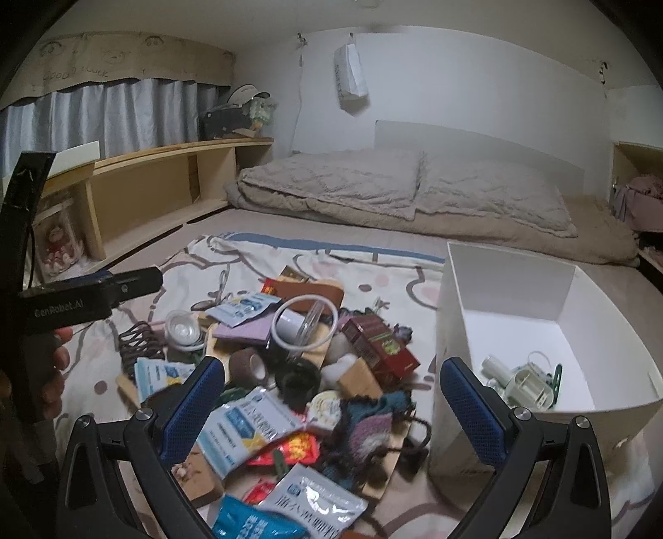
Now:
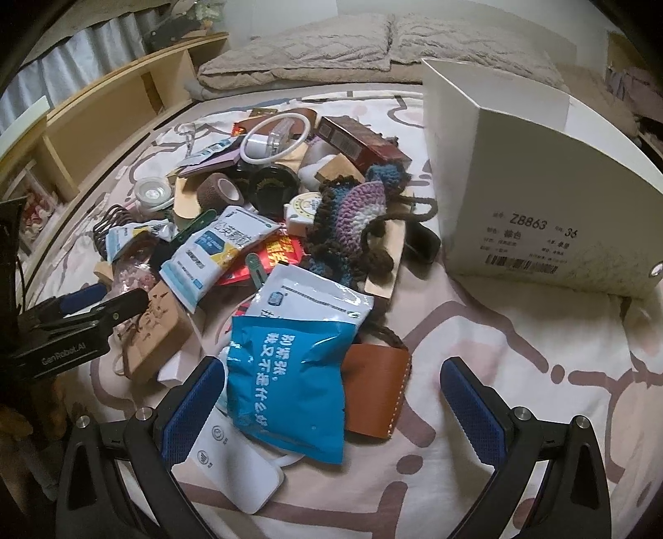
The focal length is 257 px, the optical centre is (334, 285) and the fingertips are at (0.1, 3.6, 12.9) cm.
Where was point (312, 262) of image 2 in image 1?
[325, 465]
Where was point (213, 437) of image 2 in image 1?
out of view
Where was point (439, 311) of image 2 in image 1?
[415, 509]
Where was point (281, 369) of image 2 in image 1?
out of view
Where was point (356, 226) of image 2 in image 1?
[365, 448]
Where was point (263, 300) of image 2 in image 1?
[284, 488]
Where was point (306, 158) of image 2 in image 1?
[330, 349]
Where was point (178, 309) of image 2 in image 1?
[211, 476]
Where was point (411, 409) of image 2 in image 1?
out of view
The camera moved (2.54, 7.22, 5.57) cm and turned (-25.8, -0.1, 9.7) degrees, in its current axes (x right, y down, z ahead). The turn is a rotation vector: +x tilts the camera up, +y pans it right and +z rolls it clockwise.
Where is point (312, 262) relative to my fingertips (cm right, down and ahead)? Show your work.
Same point in image 1: (325, 465)
Lens distortion: too large to triangulate
Estimated depth ≈ 16.5 cm
Right of the camera = (x - centre x) × depth / focal length = (312 - 334) × 16.5 / 257 = -1.4 cm
Down from the camera = (y - centre y) × depth / focal length = (262 - 285) × 16.5 / 257 = -1.5 cm
Offset = (right, down, depth) - fingertips = (-1.4, -1.5, 16.5) - (0.1, 3.6, 12.9) = (-1.5, -5.1, 3.6) cm
Is that point where the fingertips would close? no
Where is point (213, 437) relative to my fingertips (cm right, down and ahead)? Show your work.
Same point in image 1: out of view, so can't triangulate
Estimated depth ≈ 11.2 cm
Right of the camera ≈ -6.6 cm
Down from the camera ≈ 8.3 cm
Offset = (right, down, depth) - fingertips = (-6.6, 8.3, 11.2) - (0.1, 3.6, 12.9) = (-6.7, 4.7, -1.7) cm
Is that point where the fingertips would close? no
